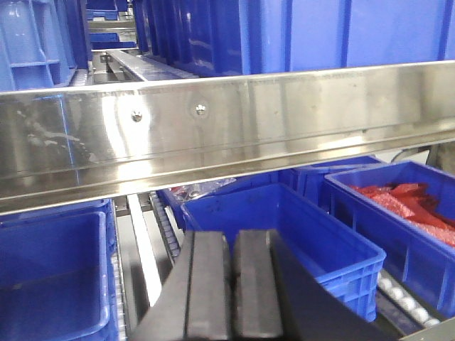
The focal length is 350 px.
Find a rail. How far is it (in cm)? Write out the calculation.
Location: (227, 121)
Edges: (222, 78), (230, 175)
Size in the image = sqrt((230 - 222)^2 + (175 - 78)^2) = 97 px
Physical size ≈ 9.8 cm
Distance from the camera = focal length * physical size / size in the image = 350 * 9.8 / 97 = 35.4 cm
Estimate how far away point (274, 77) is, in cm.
34.6
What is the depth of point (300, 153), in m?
0.383
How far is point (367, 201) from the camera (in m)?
0.884
